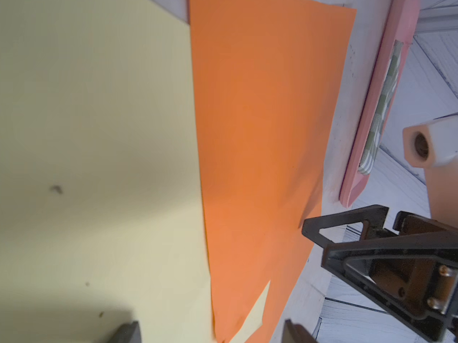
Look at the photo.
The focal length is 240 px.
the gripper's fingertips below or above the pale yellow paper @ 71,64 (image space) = below
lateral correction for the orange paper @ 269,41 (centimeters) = right by 3.0
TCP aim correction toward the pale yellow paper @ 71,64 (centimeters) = left by 3.0 and up by 8.8
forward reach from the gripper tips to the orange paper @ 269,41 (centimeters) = 6.8
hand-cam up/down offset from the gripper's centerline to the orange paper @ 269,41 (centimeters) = up by 9.7
